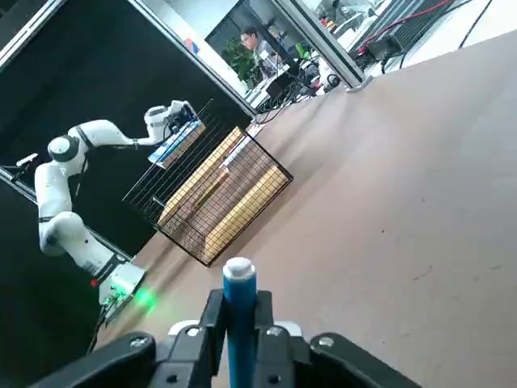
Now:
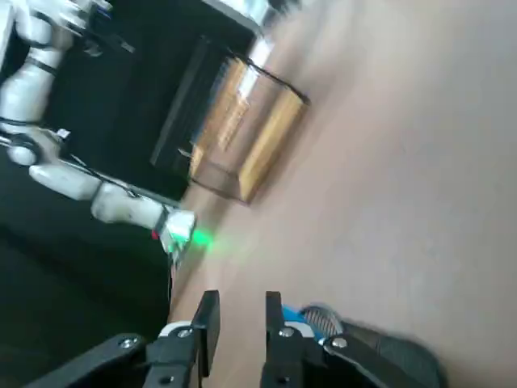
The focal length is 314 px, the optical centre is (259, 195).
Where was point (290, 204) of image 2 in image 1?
[254, 273]
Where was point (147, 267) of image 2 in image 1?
[73, 318]
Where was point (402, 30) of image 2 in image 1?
[388, 133]
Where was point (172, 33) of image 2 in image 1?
[173, 94]
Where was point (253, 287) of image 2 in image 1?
hidden
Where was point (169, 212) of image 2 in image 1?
[118, 262]
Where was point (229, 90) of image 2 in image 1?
[216, 151]
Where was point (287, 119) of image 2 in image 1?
[267, 190]
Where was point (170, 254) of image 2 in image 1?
[105, 309]
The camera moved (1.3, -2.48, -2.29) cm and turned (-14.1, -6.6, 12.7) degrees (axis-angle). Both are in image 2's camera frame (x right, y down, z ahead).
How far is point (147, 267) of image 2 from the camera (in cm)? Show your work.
In image 1: (73, 318)
Lens distortion: small
Without the rotation = (73, 318) rotated by (14.1, 6.6, -12.7) degrees = (149, 261)
Parallax in y = 261 - 267 = -6 px, too small to triangulate
Depth by eye ≈ 130.4 cm
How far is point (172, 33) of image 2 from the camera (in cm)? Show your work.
In image 1: (173, 94)
Lens distortion: small
Without the rotation = (173, 94) rotated by (14.1, 6.6, -12.7) degrees = (173, 25)
Parallax in y = 25 - 33 = -8 px, too small to triangulate
Depth by eye ≈ 153.8 cm
